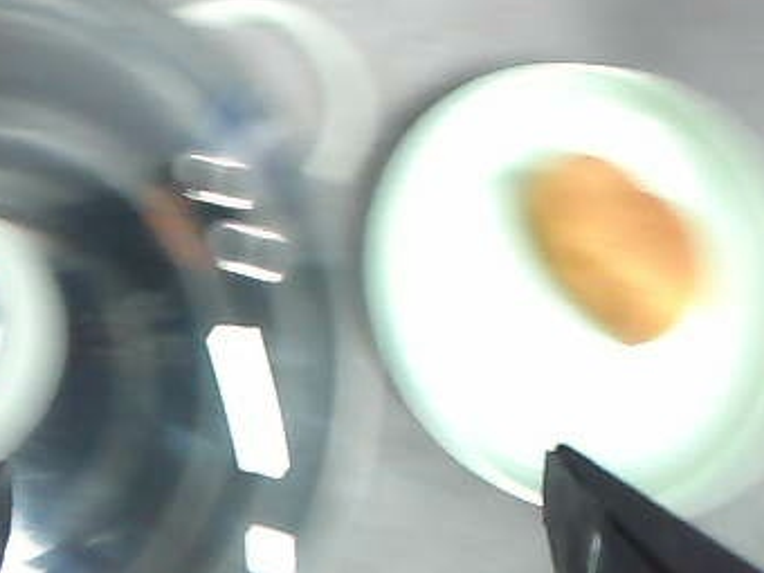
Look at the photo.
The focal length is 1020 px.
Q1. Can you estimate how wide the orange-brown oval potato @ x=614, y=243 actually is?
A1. From the image, the width of the orange-brown oval potato @ x=614, y=243 is estimated at 5.5 centimetres.

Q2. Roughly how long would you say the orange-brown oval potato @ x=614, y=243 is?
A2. The maximum extent of the orange-brown oval potato @ x=614, y=243 is roughly 8.6 centimetres.

